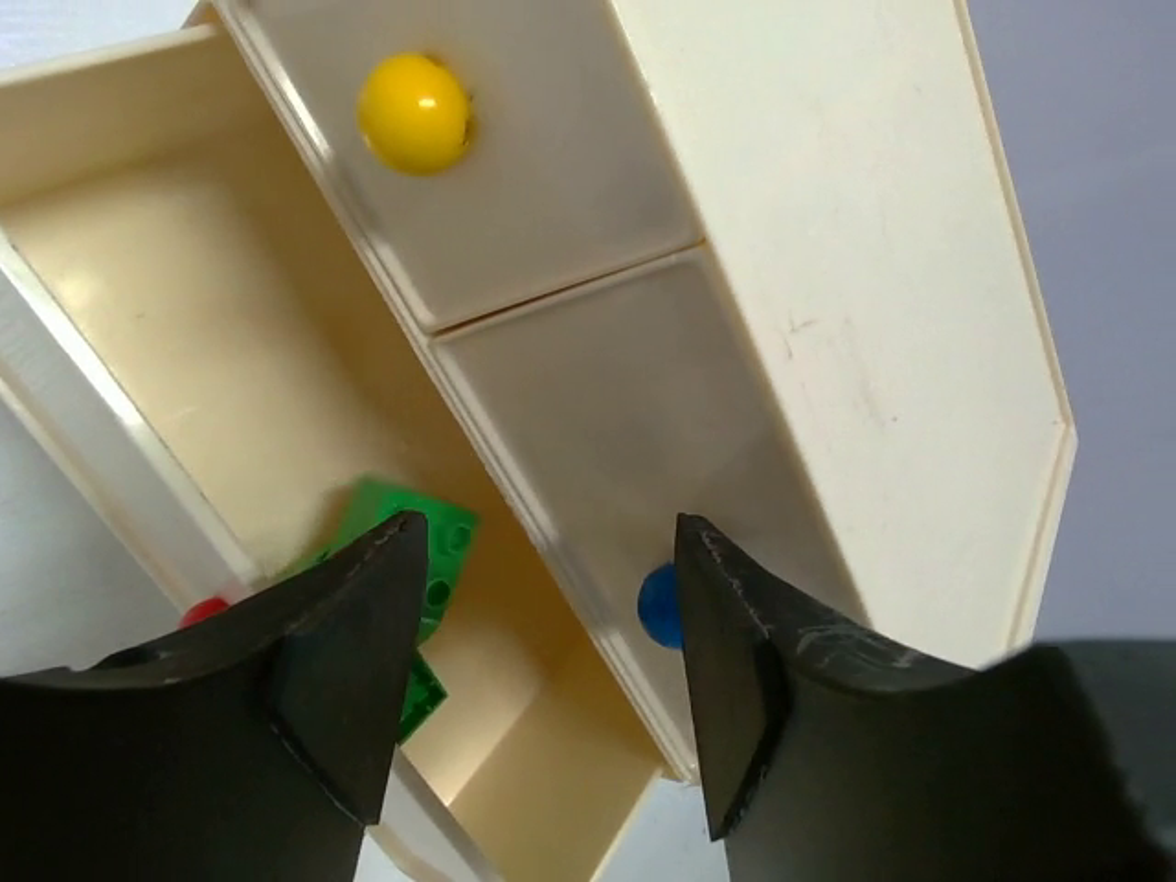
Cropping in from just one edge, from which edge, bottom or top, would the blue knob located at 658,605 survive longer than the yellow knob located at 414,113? top
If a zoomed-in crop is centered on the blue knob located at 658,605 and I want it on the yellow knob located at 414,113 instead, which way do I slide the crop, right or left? left
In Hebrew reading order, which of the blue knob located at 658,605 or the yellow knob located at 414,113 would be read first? the blue knob
